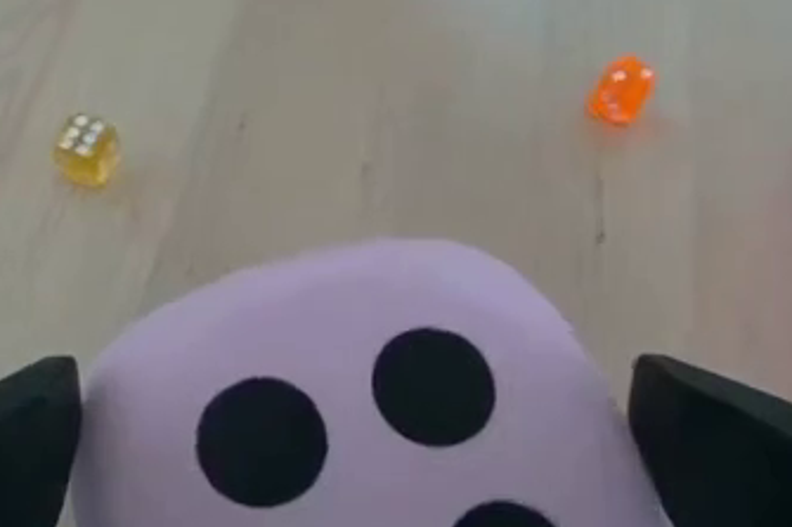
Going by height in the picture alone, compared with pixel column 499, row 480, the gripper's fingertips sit higher.
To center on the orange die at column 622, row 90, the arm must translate right.
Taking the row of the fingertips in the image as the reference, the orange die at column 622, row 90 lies above it.
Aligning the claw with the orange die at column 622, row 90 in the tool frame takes 0.086 m to the right and 0.025 m up.
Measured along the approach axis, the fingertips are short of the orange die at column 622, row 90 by 0.129 m.
